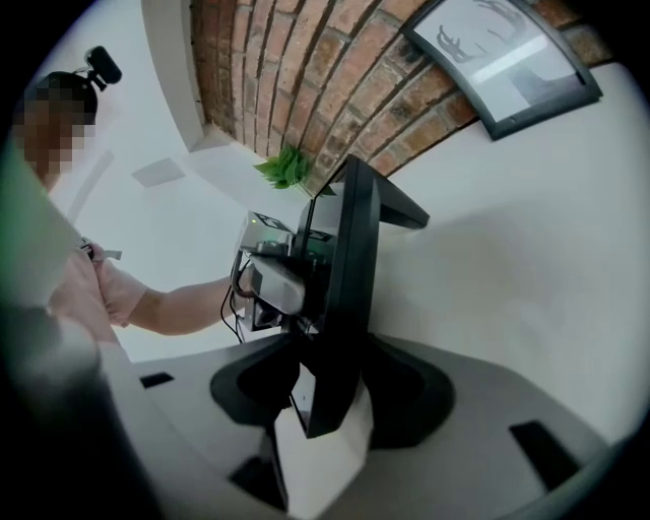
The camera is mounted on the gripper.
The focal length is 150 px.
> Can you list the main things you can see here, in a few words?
Person, framed picture, green plant, cables, black-framed equipment, brick wall
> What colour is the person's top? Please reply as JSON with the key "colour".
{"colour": "pink"}
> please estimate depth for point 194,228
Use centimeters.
approx. 46.7 cm
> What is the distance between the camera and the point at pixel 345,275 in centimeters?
approx. 9.0 cm
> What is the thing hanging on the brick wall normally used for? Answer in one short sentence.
It is a picture frame, used to display and protect a picture.
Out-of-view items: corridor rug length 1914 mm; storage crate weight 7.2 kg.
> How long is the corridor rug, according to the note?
1914 mm
